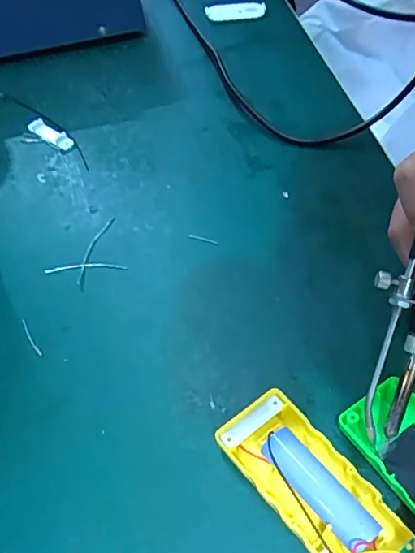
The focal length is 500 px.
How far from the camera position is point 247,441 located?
0.818 ft

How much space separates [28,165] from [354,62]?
62.9 cm

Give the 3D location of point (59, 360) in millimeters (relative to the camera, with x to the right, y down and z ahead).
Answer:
(-81, 51, 301)

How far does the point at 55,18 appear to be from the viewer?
49.2 cm

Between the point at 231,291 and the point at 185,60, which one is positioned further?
the point at 185,60

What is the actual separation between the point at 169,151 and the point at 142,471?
226 millimetres

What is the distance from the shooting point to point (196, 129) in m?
0.397

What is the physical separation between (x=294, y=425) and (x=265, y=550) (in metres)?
0.064

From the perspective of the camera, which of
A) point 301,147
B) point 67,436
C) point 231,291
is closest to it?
point 67,436

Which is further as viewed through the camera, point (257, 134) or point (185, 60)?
point (185, 60)

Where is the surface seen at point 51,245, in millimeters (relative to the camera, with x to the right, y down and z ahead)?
(-94, -15, 348)

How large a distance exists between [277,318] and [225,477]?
9.9cm

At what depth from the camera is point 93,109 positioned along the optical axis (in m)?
0.413

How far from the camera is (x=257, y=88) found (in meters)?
0.421

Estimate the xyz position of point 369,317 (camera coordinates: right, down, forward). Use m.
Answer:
(0.100, 0.026, 0.292)

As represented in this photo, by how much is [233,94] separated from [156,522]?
0.316 m

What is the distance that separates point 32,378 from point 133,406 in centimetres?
5.9

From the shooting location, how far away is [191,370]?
28.9cm

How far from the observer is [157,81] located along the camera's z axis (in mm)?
428

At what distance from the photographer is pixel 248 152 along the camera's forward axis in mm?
380

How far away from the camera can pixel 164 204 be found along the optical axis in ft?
1.176

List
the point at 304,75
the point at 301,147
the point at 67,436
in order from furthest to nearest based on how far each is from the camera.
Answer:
the point at 304,75, the point at 301,147, the point at 67,436

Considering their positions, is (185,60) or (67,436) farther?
(185,60)
